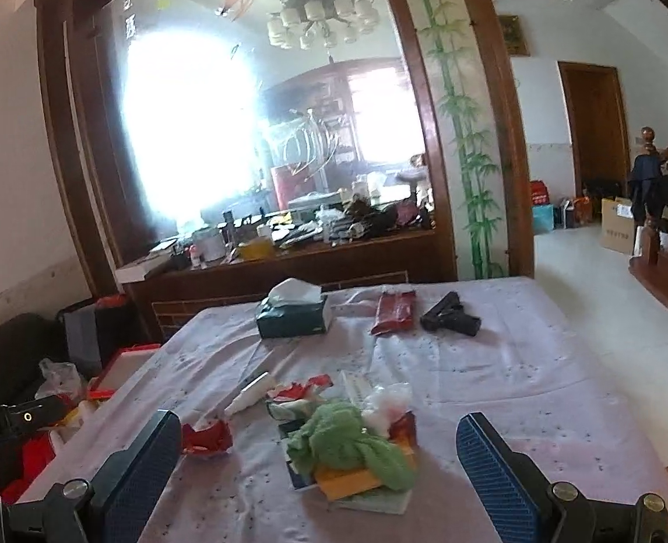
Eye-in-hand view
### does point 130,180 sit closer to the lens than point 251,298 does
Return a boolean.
False

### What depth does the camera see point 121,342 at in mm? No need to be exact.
1249

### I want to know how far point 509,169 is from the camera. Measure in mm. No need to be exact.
990

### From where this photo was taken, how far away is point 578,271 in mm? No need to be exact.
2495

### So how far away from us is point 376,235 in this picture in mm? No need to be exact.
1042

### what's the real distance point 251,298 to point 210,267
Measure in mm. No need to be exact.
173

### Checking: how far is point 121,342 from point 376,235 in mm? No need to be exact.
1074

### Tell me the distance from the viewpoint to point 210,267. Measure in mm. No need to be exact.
1134

